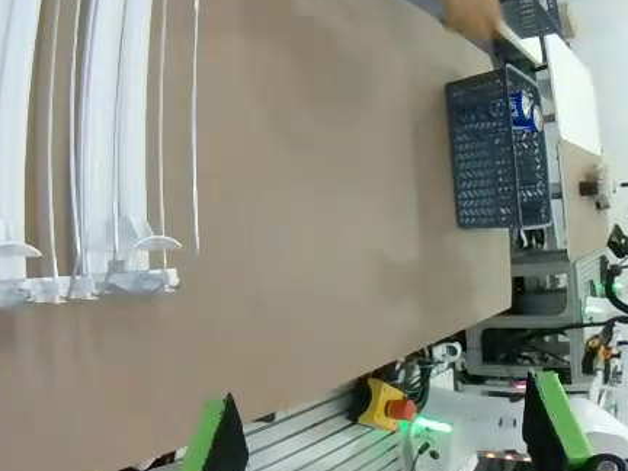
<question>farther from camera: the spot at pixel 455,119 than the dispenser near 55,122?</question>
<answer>yes</answer>
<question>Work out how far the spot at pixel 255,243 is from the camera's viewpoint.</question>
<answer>roughly 56 cm</answer>
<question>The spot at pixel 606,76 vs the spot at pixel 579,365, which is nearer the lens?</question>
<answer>the spot at pixel 579,365</answer>
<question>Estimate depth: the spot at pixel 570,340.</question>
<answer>roughly 249 cm</answer>
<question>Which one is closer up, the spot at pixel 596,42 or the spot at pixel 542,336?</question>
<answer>the spot at pixel 542,336</answer>
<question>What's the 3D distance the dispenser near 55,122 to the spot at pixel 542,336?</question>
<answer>roughly 288 cm</answer>
